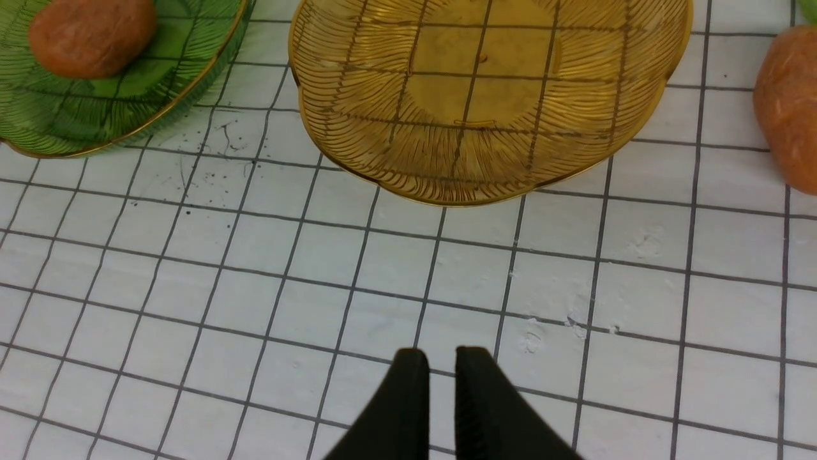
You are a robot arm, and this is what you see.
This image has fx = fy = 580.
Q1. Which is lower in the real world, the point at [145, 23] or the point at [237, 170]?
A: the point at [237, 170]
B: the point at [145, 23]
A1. A

